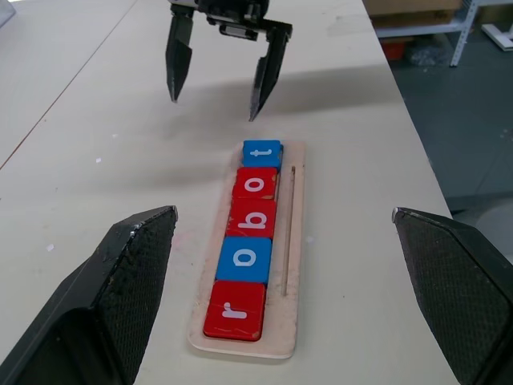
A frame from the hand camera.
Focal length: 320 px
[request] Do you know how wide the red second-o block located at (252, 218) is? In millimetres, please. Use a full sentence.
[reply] The red second-o block located at (252, 218) is approximately 30 millimetres in width.
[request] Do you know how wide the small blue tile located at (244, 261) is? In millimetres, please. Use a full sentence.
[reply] The small blue tile located at (244, 261) is approximately 30 millimetres in width.
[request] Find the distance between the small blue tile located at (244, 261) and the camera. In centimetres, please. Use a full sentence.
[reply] Along the camera's viewing axis, the small blue tile located at (244, 261) is 19.3 centimetres out.
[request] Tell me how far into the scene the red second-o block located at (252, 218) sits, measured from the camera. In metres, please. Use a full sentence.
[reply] The red second-o block located at (252, 218) is at a depth of 0.212 metres.
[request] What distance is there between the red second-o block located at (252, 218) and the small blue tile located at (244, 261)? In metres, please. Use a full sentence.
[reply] The Euclidean distance from the red second-o block located at (252, 218) to the small blue tile located at (244, 261) measures 0.031 metres.
